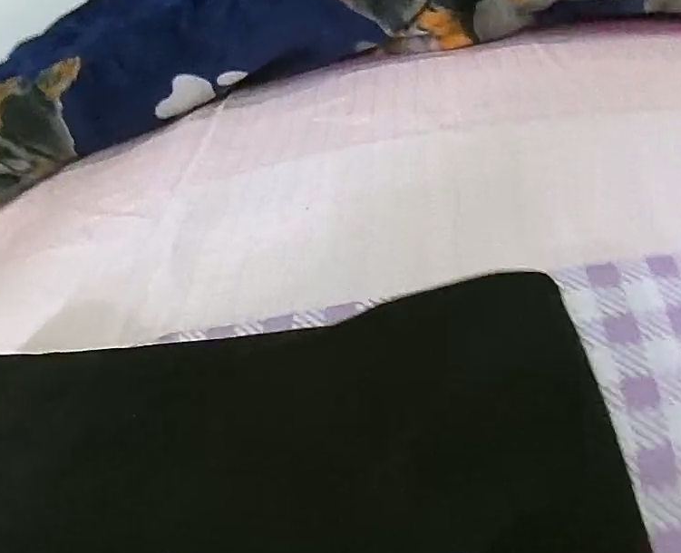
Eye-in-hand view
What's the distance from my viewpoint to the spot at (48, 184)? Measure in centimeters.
Depth: 42.1 cm.
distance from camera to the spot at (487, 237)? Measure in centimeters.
Its depth is about 23.2 cm.
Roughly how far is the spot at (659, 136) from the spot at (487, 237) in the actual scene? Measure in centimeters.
About 12.7 cm, straight-line.
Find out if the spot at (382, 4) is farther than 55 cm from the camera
No.
